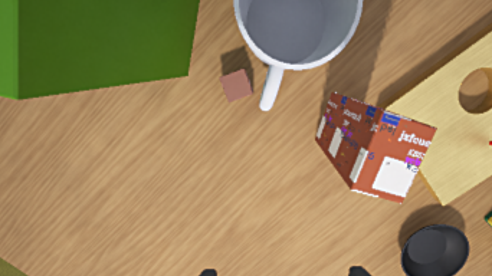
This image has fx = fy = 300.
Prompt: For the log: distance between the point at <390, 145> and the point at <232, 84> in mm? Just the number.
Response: 158

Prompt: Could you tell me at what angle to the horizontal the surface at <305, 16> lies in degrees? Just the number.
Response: 0

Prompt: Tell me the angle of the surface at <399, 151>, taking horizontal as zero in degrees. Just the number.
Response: 0

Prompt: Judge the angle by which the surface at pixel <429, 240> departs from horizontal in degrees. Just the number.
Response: 0

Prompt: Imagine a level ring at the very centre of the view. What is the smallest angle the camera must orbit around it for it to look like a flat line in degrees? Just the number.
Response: 76

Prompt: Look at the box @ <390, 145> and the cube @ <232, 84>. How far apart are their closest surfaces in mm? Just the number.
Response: 77

